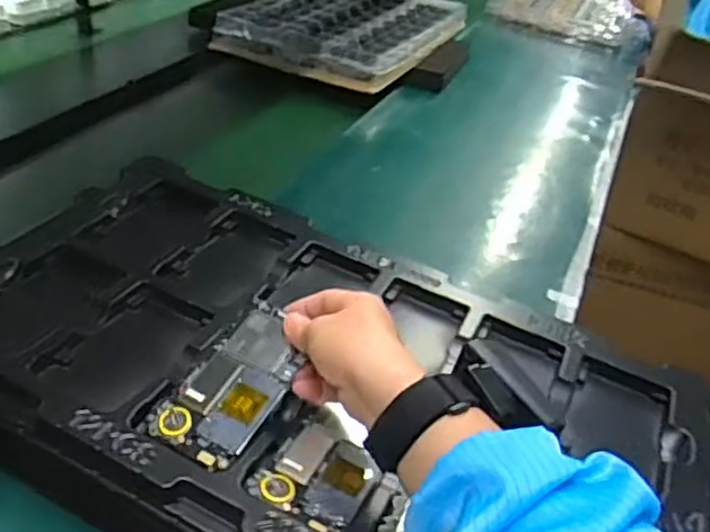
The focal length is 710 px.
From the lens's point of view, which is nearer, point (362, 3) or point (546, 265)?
point (546, 265)

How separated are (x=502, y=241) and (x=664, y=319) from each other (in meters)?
0.73

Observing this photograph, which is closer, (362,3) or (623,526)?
(623,526)

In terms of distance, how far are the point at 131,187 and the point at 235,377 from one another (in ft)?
0.94

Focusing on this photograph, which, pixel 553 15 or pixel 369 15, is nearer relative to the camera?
pixel 369 15

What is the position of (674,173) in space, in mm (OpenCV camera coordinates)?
(564, -164, 1343)

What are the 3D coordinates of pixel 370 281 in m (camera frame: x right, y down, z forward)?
(0.013, 0.014, 0.641)

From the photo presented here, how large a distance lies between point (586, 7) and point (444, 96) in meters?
0.76

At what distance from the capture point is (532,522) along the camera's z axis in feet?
1.06

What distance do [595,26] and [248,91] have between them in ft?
3.04

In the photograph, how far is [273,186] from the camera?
0.86 metres

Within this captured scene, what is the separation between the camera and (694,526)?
1.568ft

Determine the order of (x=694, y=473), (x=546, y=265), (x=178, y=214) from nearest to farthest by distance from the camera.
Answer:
(x=694, y=473)
(x=178, y=214)
(x=546, y=265)

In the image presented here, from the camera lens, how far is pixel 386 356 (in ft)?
1.33

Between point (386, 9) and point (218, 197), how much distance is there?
888 mm

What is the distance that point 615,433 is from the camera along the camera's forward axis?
55.8 cm

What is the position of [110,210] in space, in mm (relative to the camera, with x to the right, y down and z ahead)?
(-227, -52, 643)

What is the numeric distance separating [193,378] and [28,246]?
20.4 centimetres

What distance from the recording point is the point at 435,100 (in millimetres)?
1226

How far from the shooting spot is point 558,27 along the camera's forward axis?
1702 millimetres

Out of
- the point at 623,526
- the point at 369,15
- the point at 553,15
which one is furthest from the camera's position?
the point at 553,15

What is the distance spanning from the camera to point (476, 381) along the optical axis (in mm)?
391

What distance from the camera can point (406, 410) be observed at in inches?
14.84
